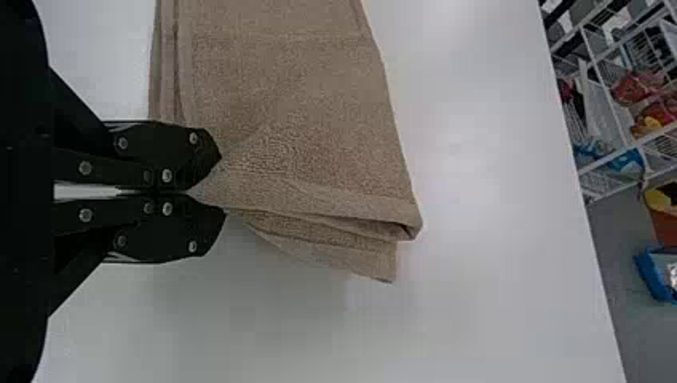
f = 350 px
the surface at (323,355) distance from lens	21.6 cm
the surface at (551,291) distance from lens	29.7 cm
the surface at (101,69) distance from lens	24.6 cm
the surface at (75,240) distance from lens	12.1 cm
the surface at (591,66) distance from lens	179.8 cm
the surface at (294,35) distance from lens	29.9 cm
